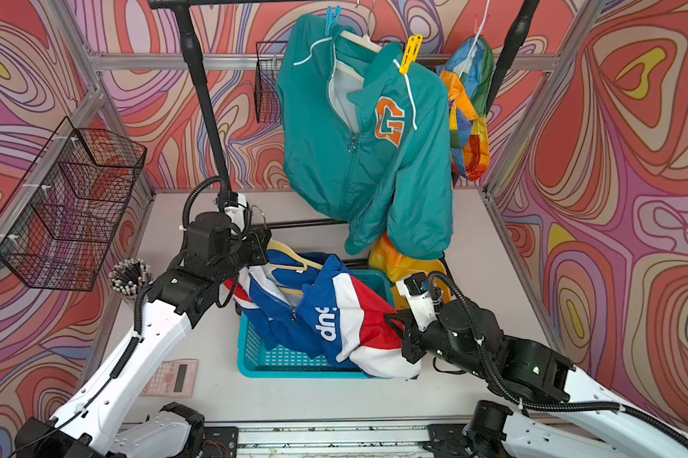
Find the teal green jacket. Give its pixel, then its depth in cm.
(371, 151), 74.0 cm
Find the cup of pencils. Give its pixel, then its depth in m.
(126, 277), 0.817 m
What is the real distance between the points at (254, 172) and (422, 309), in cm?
77.5
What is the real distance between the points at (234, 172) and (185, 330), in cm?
77.7
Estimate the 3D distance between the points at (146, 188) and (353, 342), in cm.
88.3
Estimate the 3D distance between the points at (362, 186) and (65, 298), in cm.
74.6
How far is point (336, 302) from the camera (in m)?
0.707
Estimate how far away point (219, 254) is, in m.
0.571
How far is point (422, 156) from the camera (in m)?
0.582
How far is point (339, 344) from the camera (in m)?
0.750
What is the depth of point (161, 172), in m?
1.205
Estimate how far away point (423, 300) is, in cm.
59.5
